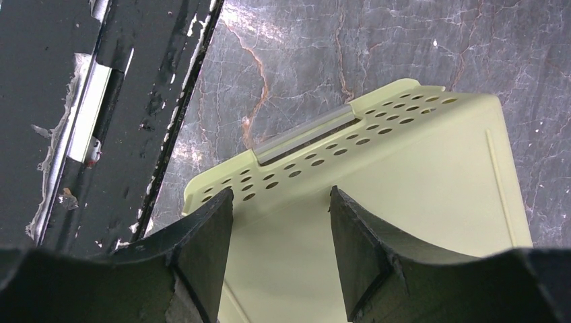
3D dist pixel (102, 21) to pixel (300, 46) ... 13.2 centimeters
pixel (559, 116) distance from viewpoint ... 26.2 centimeters
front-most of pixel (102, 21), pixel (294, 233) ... pixel (294, 233)
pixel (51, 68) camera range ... 18.6 centimeters
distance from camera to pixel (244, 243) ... 15.1 centimeters
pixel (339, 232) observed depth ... 12.4 centimeters
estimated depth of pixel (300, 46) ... 21.2 centimeters
